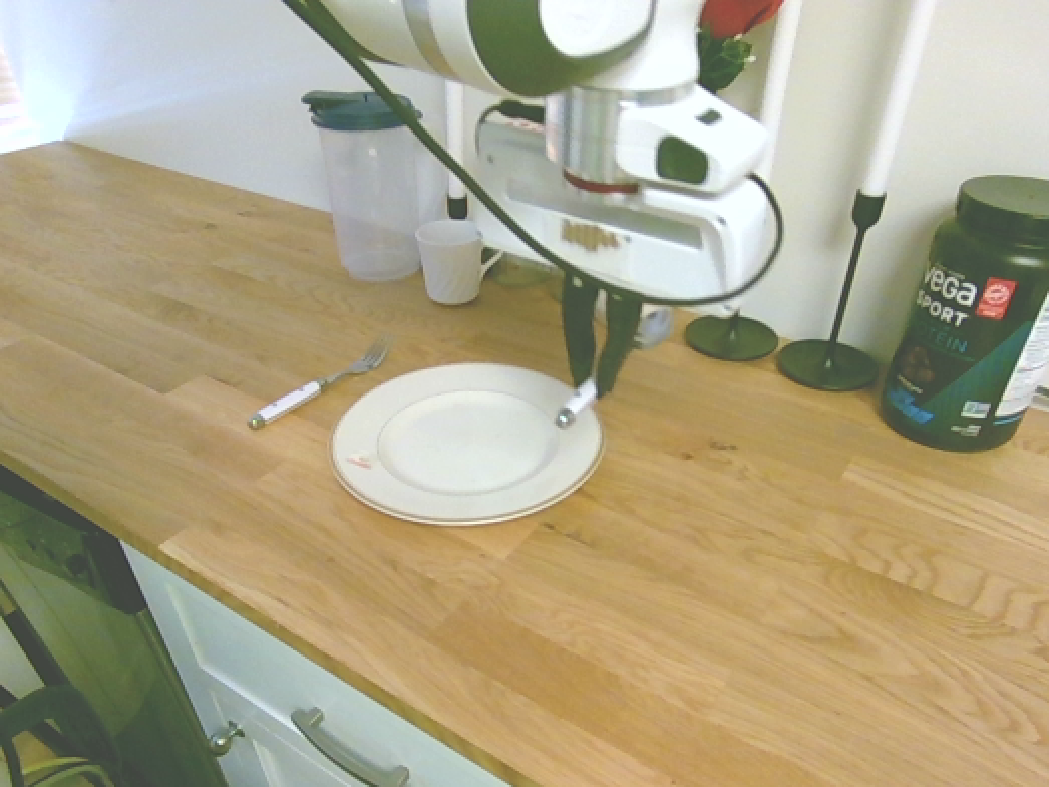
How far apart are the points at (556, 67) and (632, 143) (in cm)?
9.1
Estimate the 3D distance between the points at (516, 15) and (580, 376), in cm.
28.6
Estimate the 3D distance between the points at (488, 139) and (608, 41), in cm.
16.1
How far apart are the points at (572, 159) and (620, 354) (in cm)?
15.4
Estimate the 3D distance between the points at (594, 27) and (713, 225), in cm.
13.9
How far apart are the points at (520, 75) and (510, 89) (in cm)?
1.2
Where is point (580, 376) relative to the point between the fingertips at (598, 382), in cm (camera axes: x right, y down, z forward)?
-1.4, -0.4, -0.8
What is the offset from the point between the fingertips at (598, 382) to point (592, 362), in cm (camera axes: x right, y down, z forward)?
-0.5, -1.4, -1.0
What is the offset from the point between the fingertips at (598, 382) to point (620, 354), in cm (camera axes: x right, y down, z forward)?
1.3, -1.7, -2.8
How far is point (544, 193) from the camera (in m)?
0.520
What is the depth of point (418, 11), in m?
0.367
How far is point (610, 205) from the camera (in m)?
0.498
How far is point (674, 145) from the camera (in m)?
0.436
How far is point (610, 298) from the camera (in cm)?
54.3
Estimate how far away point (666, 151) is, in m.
0.440
